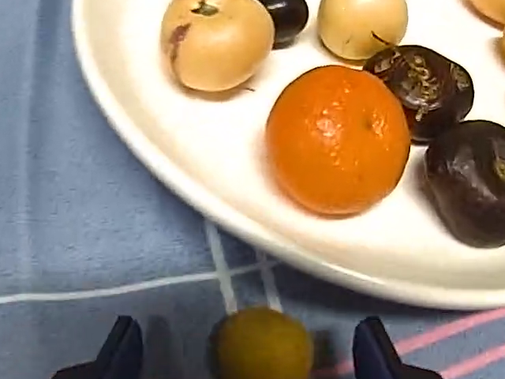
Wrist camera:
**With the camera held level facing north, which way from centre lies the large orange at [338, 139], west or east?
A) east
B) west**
A

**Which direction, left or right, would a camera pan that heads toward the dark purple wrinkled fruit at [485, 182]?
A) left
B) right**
B

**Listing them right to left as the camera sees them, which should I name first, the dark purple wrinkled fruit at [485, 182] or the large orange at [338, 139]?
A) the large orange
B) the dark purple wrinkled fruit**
B

